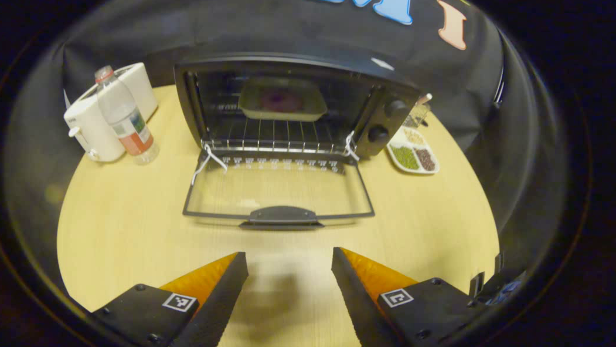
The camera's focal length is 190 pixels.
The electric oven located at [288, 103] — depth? 12.6 inches
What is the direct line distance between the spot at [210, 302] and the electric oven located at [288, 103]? 13.3 inches
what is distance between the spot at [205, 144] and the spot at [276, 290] 10.5 inches
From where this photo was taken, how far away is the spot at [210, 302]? 2.5 inches
